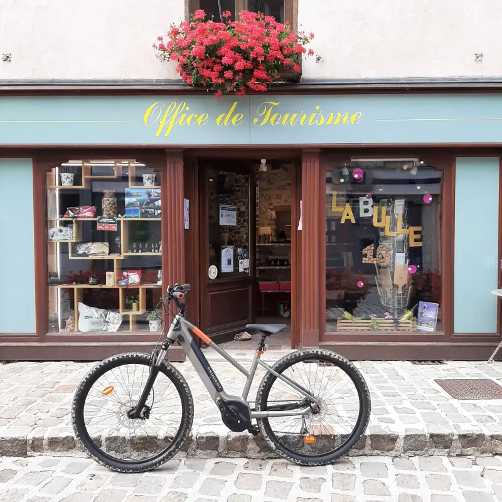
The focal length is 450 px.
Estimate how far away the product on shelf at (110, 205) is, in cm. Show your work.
Edges: (109, 190), (109, 216)
Real size: about 37.6 cm
Size in the image = 216 - 190 = 26 px
Distance = focal length * real size / size in the image = 450 * 37.6 / 26 = 650.8 cm
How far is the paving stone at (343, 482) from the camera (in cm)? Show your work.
Edges: (331, 481), (355, 481)
Real size: about 18.0 cm
Size in the image = 355 - 331 = 24 px
Distance = focal length * real size / size in the image = 450 * 18.0 / 24 = 337.5 cm
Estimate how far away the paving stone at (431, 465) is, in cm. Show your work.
Edges: (419, 466), (445, 467)
Real size: about 21.6 cm
Size in the image = sqrt((445 - 419)^2 + (467 - 466)^2) = 26 px
Distance = focal length * real size / size in the image = 450 * 21.6 / 26 = 373.8 cm
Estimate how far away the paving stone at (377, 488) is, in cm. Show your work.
Edges: (363, 487), (388, 488)
Real size: about 18.4 cm
Size in the image = sqrt((388 - 363)^2 + (488 - 487)^2) = 25 px
Distance = focal length * real size / size in the image = 450 * 18.4 / 25 = 331.2 cm
